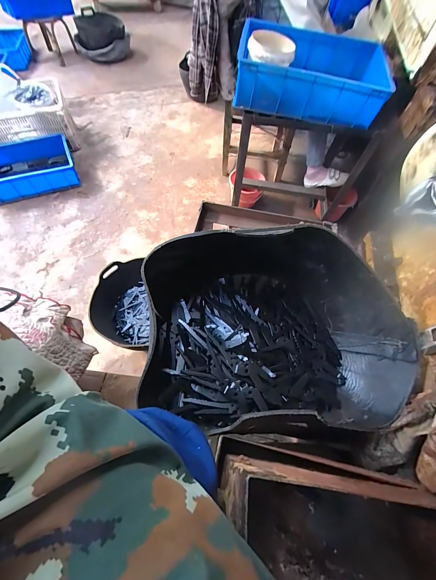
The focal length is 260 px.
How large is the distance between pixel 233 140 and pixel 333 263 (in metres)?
1.99

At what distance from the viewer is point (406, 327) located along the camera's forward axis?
0.40m

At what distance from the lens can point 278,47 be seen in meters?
0.81

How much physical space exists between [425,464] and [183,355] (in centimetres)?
37.3

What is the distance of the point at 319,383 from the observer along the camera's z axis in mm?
465

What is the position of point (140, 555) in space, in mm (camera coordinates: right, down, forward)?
(-43, 148, 143)

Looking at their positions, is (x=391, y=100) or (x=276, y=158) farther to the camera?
(x=276, y=158)

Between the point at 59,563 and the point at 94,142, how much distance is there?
100.38 inches

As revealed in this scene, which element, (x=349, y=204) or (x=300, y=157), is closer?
(x=349, y=204)

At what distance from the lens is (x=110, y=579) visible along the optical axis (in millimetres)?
139

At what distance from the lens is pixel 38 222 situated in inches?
61.62

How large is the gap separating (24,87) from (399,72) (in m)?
2.21

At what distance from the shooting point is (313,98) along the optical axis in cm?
86.7

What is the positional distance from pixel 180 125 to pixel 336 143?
142.2 cm

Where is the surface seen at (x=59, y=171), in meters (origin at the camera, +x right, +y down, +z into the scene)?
(-0.987, -0.744, 1.596)

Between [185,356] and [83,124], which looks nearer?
[185,356]

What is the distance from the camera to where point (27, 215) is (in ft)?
5.26

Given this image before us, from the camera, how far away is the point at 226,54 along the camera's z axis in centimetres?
119.2

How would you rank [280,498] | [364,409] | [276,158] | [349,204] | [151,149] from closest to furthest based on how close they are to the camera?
[280,498], [364,409], [349,204], [276,158], [151,149]

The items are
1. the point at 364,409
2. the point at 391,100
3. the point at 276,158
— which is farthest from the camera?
the point at 276,158

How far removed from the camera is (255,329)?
50.0cm

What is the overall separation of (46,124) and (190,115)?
1.07m

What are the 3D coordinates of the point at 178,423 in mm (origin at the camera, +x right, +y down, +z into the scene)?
(-46, 156, 298)
